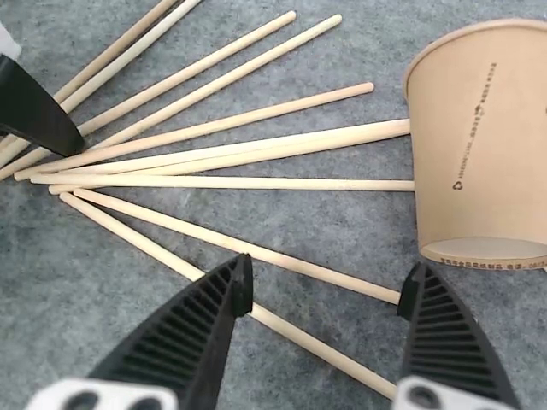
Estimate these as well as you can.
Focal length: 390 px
* **depth at the paper cup at [479, 137]:** 14.0 centimetres
* **depth at pixel [361, 380]:** 15.5 centimetres
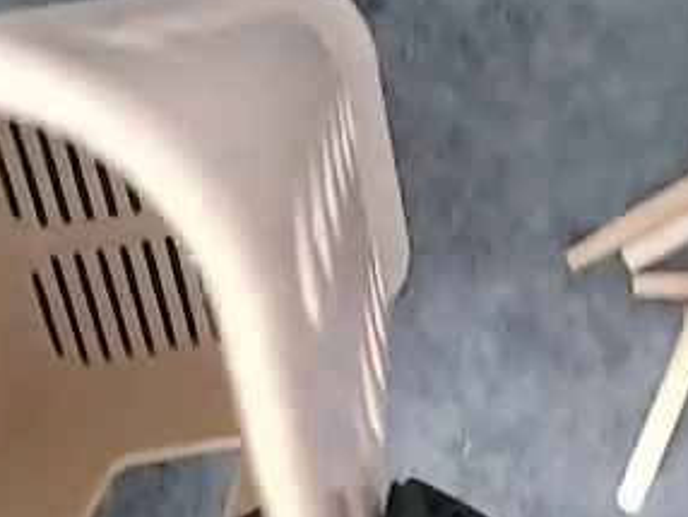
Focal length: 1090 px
* **depth at pixel [126, 378]:** 24.1 centimetres
* **depth at pixel [479, 272]:** 22.8 centimetres
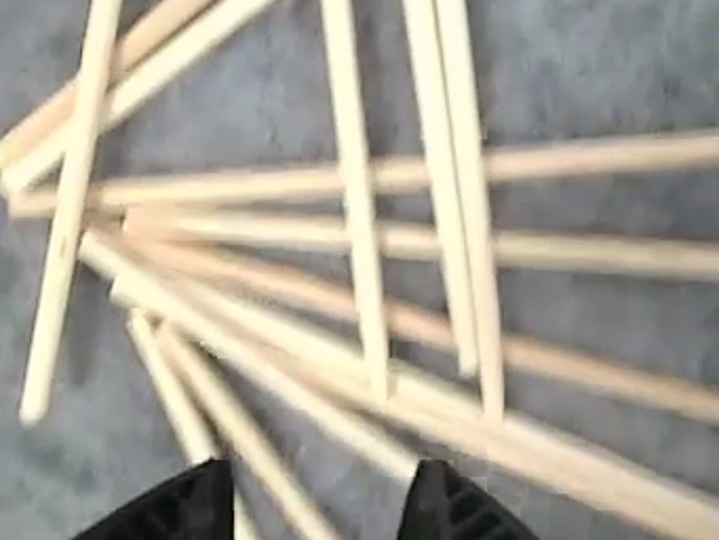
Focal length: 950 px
* **depth at pixel [713, 81]:** 22.2 centimetres
* **depth at the chopsticks at [348, 152]:** 20.9 centimetres
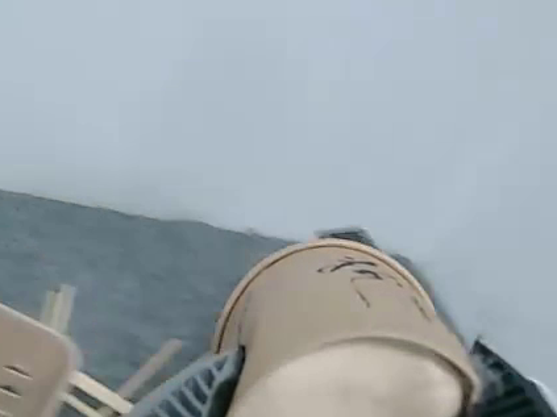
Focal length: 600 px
* **depth at pixel [162, 59]:** 59.2 centimetres
* **depth at pixel [196, 150]:** 67.4 centimetres
